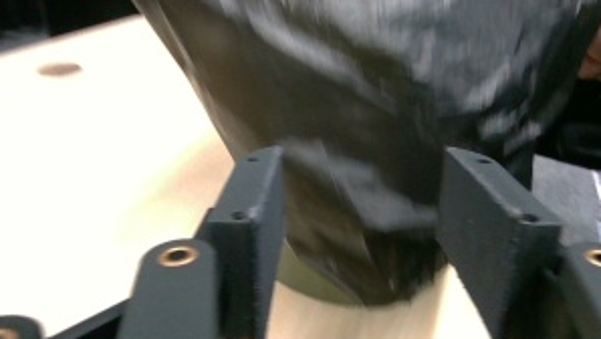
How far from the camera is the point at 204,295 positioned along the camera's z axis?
0.06 m

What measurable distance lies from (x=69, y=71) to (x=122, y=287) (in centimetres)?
35.8

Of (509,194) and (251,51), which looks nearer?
(509,194)

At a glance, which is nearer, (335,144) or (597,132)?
(335,144)

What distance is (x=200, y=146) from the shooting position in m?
0.42

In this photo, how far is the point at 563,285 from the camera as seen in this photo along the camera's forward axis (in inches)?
2.52

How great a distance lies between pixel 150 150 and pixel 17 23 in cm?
252.0

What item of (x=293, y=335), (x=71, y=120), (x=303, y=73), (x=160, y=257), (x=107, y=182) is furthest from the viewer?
(x=71, y=120)

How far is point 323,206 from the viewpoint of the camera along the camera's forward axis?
0.17 meters

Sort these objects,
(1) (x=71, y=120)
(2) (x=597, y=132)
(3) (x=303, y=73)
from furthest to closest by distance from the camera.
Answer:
1. (2) (x=597, y=132)
2. (1) (x=71, y=120)
3. (3) (x=303, y=73)

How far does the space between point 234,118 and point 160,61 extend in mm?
461

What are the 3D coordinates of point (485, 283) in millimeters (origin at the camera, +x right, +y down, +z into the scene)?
(34, 21, 80)

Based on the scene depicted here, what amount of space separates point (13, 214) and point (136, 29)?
44.1 centimetres

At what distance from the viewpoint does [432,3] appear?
0.501 feet

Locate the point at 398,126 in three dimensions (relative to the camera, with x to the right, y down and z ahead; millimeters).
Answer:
(34, -15, 149)

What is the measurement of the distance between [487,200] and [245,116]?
0.348 feet

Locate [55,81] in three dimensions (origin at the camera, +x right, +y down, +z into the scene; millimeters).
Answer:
(-278, -100, 509)

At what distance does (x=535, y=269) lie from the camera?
71 mm

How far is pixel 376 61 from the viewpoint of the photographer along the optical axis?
14.4 cm

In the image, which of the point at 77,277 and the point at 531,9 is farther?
the point at 77,277

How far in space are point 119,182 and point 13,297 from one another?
0.392ft

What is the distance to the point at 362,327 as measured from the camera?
268 millimetres

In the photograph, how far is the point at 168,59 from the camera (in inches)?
23.32
